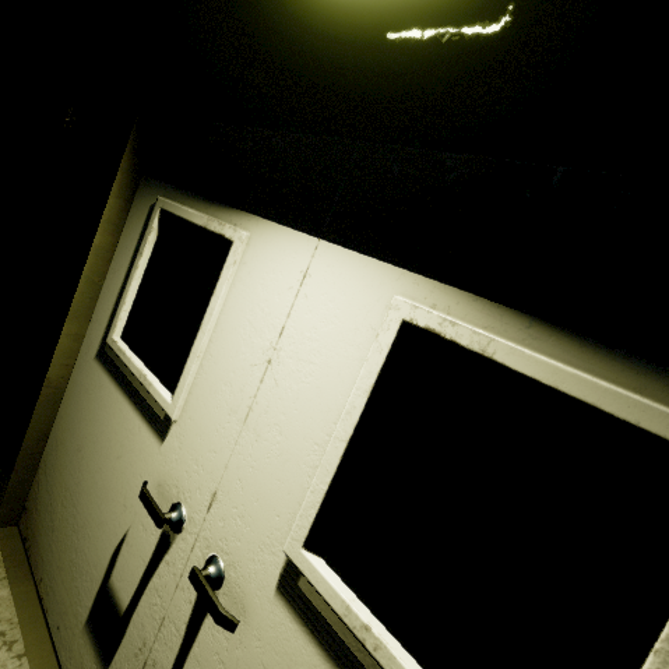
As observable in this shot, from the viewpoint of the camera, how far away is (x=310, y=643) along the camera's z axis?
117cm

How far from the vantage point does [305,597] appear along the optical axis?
1205 millimetres

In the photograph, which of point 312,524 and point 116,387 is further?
point 116,387

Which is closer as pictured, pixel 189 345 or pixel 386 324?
pixel 386 324

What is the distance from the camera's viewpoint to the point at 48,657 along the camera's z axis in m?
2.05

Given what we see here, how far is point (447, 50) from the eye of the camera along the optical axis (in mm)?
1073

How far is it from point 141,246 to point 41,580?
5.85 feet

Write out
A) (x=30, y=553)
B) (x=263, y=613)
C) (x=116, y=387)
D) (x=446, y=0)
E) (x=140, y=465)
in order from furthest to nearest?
(x=30, y=553) > (x=116, y=387) > (x=140, y=465) > (x=263, y=613) > (x=446, y=0)

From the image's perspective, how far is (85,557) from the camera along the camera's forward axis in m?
2.05

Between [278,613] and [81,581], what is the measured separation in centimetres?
129

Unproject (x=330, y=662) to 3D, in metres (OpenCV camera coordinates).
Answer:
(-0.01, 0.82, 1.12)

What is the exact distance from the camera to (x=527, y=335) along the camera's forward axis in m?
0.95

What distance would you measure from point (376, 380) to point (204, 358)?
0.82 metres

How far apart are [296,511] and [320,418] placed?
0.90ft

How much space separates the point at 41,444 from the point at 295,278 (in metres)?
2.09

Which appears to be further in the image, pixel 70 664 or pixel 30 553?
pixel 30 553

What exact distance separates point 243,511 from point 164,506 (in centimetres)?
48

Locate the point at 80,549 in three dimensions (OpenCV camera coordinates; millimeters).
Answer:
(-1180, 1000, 2095)

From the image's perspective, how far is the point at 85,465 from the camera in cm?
222

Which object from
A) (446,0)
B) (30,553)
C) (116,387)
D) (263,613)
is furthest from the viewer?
(30,553)

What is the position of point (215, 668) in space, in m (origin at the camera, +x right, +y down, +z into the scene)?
(-0.36, 1.02, 1.38)

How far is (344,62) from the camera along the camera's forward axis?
1.31 meters

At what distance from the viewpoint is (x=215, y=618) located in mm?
1304
